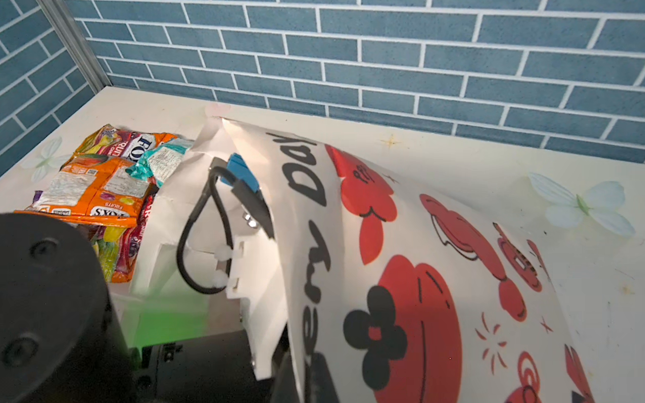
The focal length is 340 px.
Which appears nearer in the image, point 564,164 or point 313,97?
point 564,164

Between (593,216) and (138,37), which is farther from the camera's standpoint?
(138,37)

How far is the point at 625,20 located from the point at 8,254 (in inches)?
21.62

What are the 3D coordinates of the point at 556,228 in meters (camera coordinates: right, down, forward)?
(0.279, 0.028, 0.438)

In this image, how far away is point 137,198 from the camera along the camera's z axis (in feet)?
1.442

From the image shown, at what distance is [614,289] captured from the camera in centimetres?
39.0

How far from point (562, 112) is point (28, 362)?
1.924ft

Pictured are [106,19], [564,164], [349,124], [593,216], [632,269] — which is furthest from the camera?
[106,19]

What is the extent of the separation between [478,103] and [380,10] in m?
0.192

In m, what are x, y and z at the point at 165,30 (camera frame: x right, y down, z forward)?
(-0.293, -0.299, 0.606)

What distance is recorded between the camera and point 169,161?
0.456 m

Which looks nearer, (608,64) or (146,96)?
(608,64)

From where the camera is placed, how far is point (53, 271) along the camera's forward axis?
89mm

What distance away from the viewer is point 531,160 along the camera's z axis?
0.503 metres

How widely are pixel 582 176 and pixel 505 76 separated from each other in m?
0.159

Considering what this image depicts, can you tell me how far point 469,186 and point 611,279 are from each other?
17.1 cm

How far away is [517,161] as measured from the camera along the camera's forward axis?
50.3 cm

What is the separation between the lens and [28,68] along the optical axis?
2.049ft

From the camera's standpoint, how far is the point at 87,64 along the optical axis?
0.718 meters

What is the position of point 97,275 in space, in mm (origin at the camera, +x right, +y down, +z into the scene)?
(-61, 19, 91)

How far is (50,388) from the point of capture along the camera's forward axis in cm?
7.7

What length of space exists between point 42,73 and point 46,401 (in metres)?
0.820

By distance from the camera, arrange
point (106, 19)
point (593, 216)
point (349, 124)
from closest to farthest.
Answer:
1. point (593, 216)
2. point (349, 124)
3. point (106, 19)
